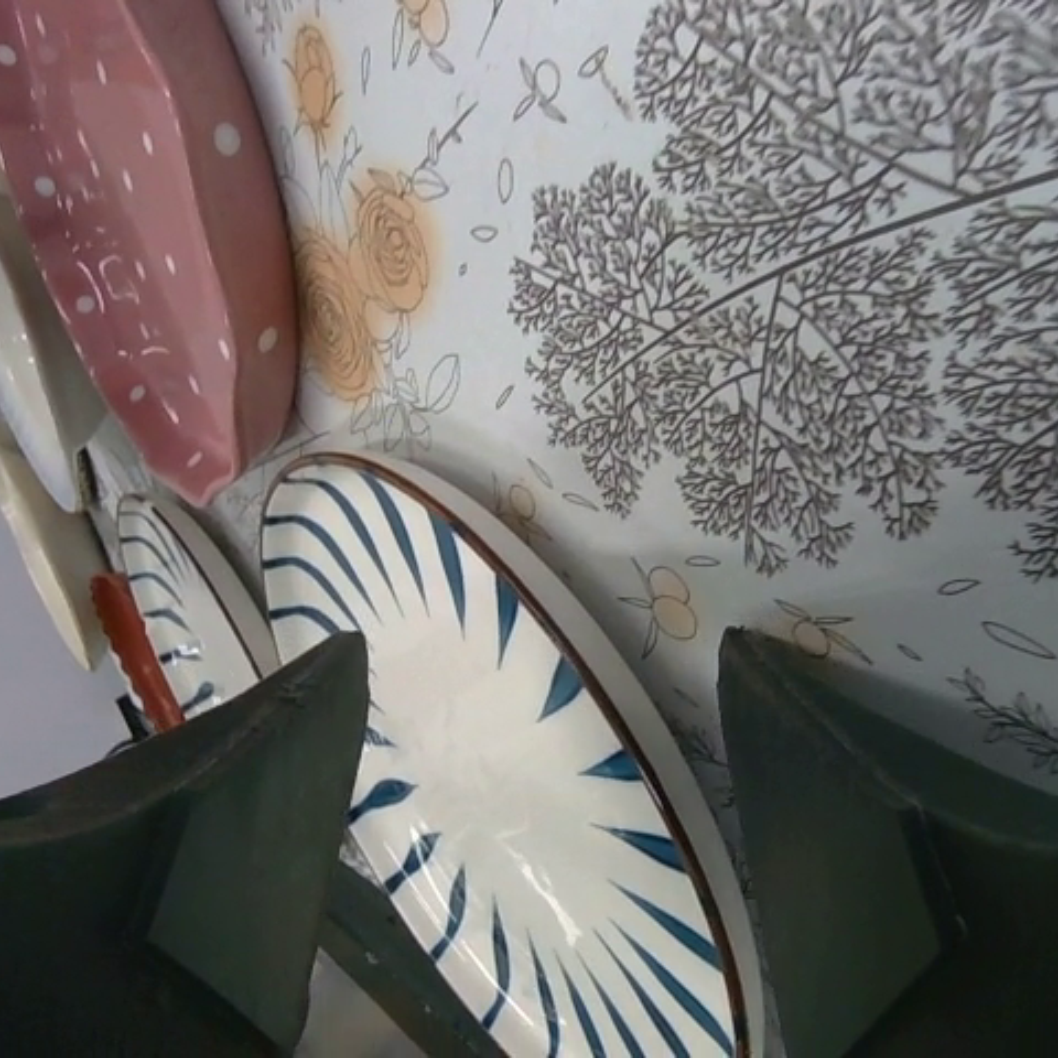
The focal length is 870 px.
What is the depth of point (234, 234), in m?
0.202
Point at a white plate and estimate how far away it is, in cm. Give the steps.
Location: (58, 545)
Edges: (4, 425), (105, 648)
Apparent span = sqrt((105 - 4)^2 + (648 - 425)^2) = 245 px
Physical span ≈ 17.8 cm
Distance = focal length * physical span / apparent span = 870 * 17.8 / 245 = 63.2 cm
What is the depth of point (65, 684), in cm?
86.5
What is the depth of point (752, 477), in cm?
13.4
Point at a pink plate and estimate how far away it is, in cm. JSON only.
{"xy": [122, 115], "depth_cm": 24.8}
